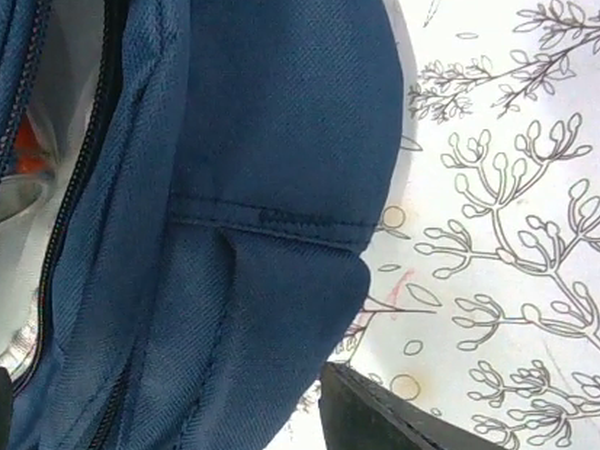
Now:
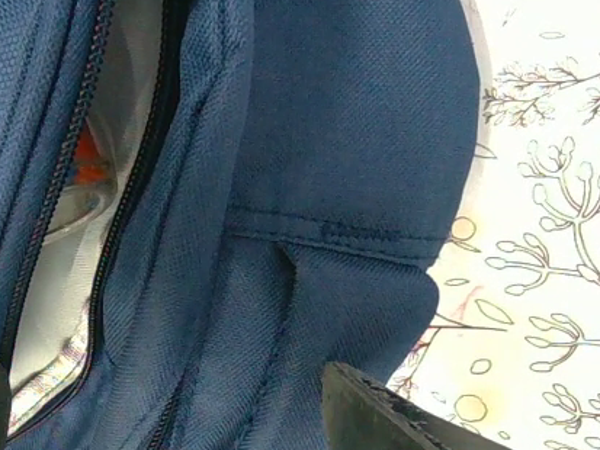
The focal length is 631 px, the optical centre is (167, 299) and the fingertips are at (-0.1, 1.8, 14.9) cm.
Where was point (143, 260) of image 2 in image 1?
[88, 246]
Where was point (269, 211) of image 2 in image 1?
[210, 198]
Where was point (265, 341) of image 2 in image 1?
[209, 324]
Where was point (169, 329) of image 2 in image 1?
[115, 313]
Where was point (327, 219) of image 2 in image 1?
[265, 206]
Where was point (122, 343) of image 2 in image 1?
[70, 329]
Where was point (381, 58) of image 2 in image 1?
[312, 54]
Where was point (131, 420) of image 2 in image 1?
[81, 404]
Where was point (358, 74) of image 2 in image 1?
[291, 69]
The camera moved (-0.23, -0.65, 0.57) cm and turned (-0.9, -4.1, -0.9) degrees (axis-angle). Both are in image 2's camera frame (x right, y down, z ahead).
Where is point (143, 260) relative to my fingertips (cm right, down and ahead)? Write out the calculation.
Same point in image 1: (88, 246)
Lens distortion: small
Corrected for the turn = (88, 246) rotated by (0.9, 4.1, 0.9) degrees = (134, 235)
Parallax in y = 235 − 260 = -25 px
Pixels from centre = 235 − 299 = -64 px
Depth = (focal length × move down − pixels from centre × move ahead) ÷ parallax = (631 × (-0.65) − (-64) × 0.57) ÷ (-25) = (-410.15 − (-36.48)) ÷ (-25) = -373.67 ÷ (-25) = 14.9 cm
Right of the camera = (x − centre x) × depth ÷ focal length = (143 − 167) × 14.9 ÷ 631 = -0.6 cm
Down from the camera = (y − centre y) × depth ÷ focal length = (260 − 299) × 14.9 ÷ 631 = -0.9 cm
From the fingertips = (right, down, depth) − fingertips = (-0.6, -0.9, 14.9) − (-0.1, 1.8, 14.9) = (-0.5, -2.7, 0.0) cm
Between the fingers? no
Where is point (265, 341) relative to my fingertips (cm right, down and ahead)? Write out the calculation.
Same point in image 1: (209, 324)
Lens distortion: small
Corrected for the turn = (209, 324) rotated by (0.9, 4.1, 0.9) degrees = (254, 315)
Parallax in y = 315 − 341 = -26 px
Pixels from centre = 315 − 299 = 16 px
Depth = (focal length × move down − pixels from centre × move ahead) ÷ parallax = (631 × (-0.65) − 16 × 0.57) ÷ (-26) = (-410.15 − 9.12) ÷ (-26) = -419.27 ÷ (-26) = 16.1 cm
Right of the camera = (x − centre x) × depth ÷ focal length = (265 − 167) × 16.1 ÷ 631 = 2.5 cm
Down from the camera = (y − centre y) × depth ÷ focal length = (341 − 299) × 16.1 ÷ 631 = 1.1 cm
From the fingertips = (right, down, depth) − fingertips = (2.5, 1.1, 16.1) − (-0.1, 1.8, 14.9) = (2.6, -0.7, 1.2) cm
Between the fingers? maybe
